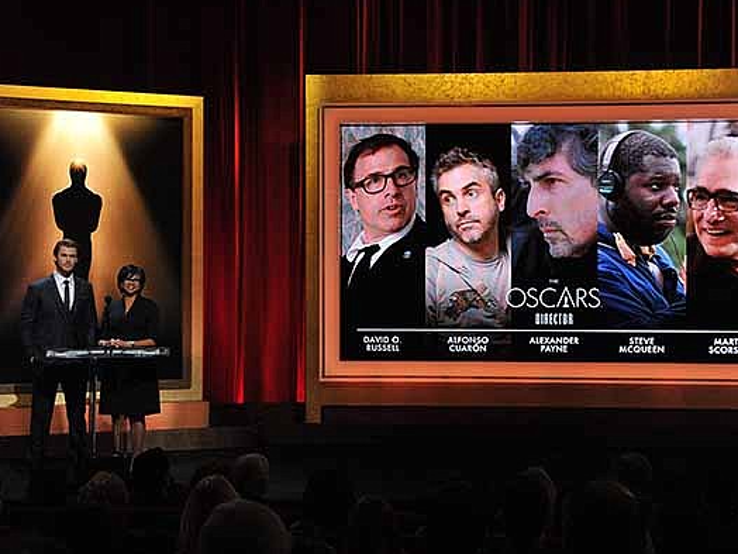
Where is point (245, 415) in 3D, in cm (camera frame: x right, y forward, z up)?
(-87, 1022, -97)

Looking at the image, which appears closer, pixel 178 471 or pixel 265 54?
pixel 178 471

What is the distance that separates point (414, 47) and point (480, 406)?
102 inches

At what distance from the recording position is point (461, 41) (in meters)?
10.2

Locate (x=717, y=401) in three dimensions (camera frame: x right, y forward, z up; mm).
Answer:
(2248, 9340, -799)

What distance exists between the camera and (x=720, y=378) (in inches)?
369

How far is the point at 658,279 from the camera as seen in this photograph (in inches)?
369

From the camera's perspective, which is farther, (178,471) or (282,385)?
(282,385)

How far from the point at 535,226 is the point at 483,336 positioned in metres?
0.80

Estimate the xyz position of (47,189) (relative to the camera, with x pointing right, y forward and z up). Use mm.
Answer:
(-2117, 9566, 574)

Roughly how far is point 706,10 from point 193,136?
3.61 m

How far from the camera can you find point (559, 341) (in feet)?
31.1

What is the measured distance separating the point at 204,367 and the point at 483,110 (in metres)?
2.77

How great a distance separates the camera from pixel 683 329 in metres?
9.37

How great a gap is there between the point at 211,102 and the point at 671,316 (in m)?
3.58

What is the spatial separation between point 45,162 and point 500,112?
3017 mm

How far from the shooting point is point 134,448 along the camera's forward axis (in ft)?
28.1

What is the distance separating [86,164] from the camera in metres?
9.72

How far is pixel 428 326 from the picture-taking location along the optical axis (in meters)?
9.61

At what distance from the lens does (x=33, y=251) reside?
9479mm
